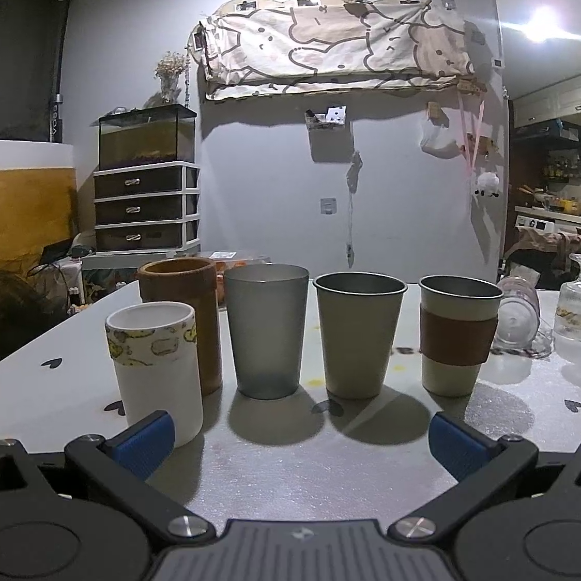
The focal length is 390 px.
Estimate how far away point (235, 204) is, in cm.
134.3
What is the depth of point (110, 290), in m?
1.144
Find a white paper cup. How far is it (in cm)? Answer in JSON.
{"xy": [151, 340], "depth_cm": 23.3}
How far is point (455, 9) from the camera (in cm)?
99.7
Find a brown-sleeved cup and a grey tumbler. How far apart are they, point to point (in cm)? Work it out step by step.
Brown-sleeved cup: at (458, 309), depth ≈ 31.3 cm
Grey tumbler: at (266, 298), depth ≈ 31.4 cm
Offset in the image plane ≈ 16.4 cm
Depth offset = 31.4 − 31.3 = 0.1 cm
Straight-line distance = √(offset in the image plane² + depth offset²) = √(16.4² + 0.1²) = 16.4 cm
